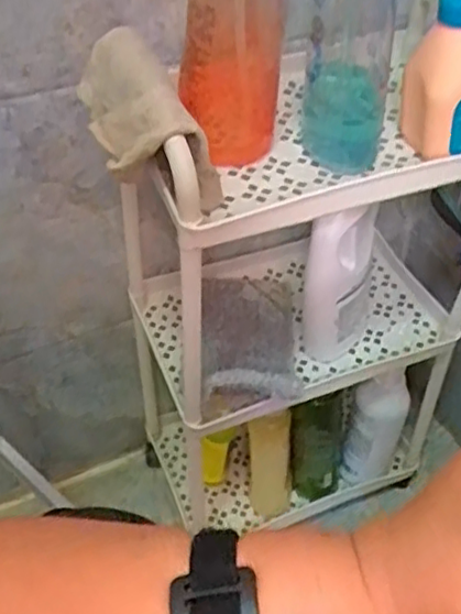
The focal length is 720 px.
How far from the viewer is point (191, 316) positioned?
22.86 inches

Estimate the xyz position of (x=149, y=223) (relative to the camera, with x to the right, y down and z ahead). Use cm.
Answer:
(-8.3, -8.6, 73.5)

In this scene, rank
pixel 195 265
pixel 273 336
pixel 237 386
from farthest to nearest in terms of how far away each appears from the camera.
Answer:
pixel 273 336
pixel 237 386
pixel 195 265

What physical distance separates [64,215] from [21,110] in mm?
126

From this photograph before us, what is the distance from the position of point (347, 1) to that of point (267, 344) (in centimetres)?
37.5

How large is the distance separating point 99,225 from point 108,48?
243 millimetres

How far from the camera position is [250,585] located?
0.300m

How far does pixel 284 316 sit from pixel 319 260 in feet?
0.464

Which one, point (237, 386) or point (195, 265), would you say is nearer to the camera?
point (195, 265)

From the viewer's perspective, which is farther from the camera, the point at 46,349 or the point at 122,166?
the point at 46,349

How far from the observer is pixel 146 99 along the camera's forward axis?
46.9 cm

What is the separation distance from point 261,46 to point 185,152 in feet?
0.456

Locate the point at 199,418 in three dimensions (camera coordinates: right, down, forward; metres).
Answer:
(-0.028, 0.102, 0.666)

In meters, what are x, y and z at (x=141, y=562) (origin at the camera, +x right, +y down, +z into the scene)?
(-0.037, 0.107, 0.308)

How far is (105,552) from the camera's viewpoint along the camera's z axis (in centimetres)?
31.1

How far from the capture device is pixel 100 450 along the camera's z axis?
0.957 meters

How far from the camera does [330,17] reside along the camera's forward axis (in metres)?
0.500

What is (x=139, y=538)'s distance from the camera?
0.316 meters

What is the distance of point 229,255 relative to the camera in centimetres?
82.8

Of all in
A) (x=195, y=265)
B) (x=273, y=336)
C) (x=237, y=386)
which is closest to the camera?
(x=195, y=265)

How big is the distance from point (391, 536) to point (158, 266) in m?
0.516

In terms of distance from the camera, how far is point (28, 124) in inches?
24.12
